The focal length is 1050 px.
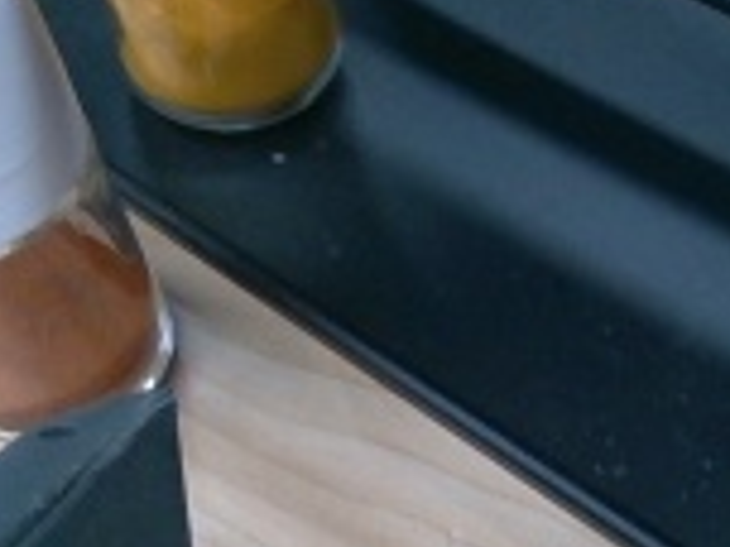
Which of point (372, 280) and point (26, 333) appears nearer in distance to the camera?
point (26, 333)

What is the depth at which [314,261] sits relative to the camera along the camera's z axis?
303mm

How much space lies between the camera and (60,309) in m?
0.244

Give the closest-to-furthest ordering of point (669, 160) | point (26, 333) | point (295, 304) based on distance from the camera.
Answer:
1. point (26, 333)
2. point (295, 304)
3. point (669, 160)

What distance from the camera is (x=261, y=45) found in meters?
0.311

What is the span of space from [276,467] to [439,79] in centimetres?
14.2

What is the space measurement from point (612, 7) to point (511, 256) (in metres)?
0.119

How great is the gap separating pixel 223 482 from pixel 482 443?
0.226 ft

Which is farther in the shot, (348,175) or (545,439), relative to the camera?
(348,175)

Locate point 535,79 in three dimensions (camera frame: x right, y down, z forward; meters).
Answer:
(0.057, -0.063, 0.344)

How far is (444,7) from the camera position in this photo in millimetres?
370

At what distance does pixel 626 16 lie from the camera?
36.0 cm

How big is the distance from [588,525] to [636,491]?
17 millimetres

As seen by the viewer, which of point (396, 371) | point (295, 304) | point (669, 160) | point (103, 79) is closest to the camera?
point (396, 371)

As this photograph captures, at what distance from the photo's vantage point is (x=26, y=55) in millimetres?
210

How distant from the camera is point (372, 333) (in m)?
0.285

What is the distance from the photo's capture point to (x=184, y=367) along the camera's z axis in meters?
0.301

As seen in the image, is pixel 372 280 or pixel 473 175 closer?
pixel 372 280

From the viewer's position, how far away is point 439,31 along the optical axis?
362 millimetres

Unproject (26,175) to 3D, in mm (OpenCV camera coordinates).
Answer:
(-64, -18, 218)

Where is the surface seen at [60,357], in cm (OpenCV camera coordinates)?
(-6.8, 2.0, 25.4)

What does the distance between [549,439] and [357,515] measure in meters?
0.053

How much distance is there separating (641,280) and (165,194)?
0.464 feet
